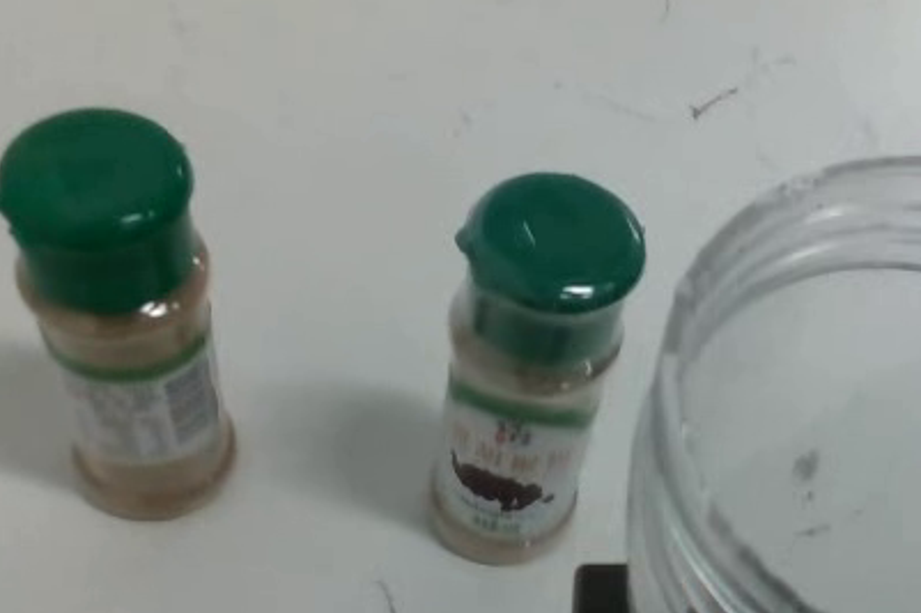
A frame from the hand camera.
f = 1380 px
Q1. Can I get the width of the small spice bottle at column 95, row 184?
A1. 1.4 inches

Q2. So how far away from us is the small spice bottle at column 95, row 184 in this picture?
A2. 10.6 inches

